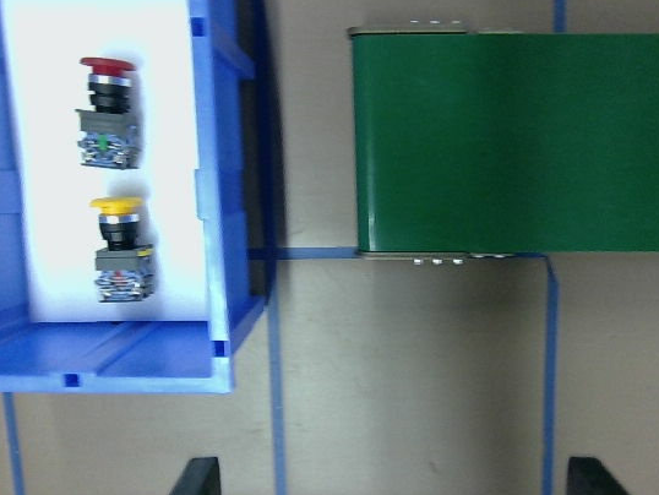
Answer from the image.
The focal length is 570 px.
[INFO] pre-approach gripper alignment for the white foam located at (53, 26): 0.242 meters to the left, 0.206 meters up
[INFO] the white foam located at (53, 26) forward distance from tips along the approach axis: 0.290 meters
